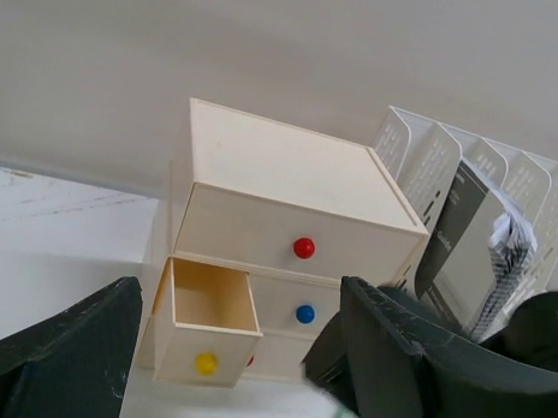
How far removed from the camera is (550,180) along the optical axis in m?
0.705

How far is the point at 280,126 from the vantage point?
0.530 m

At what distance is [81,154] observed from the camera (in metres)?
0.722

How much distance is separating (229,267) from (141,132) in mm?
378

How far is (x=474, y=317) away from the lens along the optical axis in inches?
22.26

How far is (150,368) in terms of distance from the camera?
1.612 ft

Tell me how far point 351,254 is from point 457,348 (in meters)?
0.361

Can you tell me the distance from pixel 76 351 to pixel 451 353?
73 mm

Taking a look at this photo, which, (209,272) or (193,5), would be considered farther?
(193,5)

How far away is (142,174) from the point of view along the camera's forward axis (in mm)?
759

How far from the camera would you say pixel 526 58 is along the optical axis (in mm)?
762

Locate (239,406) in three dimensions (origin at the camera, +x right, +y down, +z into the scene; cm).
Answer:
(-4.2, 21.4, 49.6)

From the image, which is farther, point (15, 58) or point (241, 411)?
point (15, 58)

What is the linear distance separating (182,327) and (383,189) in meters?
0.254

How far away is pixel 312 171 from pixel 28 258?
0.359 meters

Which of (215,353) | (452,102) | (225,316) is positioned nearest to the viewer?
(215,353)

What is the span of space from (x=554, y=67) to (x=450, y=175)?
0.317 metres

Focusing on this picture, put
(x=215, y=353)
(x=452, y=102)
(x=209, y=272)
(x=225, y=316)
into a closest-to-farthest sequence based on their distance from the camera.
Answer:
1. (x=215, y=353)
2. (x=225, y=316)
3. (x=209, y=272)
4. (x=452, y=102)

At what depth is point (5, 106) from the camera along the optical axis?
66.0 cm

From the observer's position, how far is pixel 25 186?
657 millimetres

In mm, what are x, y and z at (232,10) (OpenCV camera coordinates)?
(-63, -267, 643)

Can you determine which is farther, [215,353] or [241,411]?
[241,411]

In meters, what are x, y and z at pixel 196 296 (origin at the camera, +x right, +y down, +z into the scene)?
(-0.084, 0.089, 0.471)
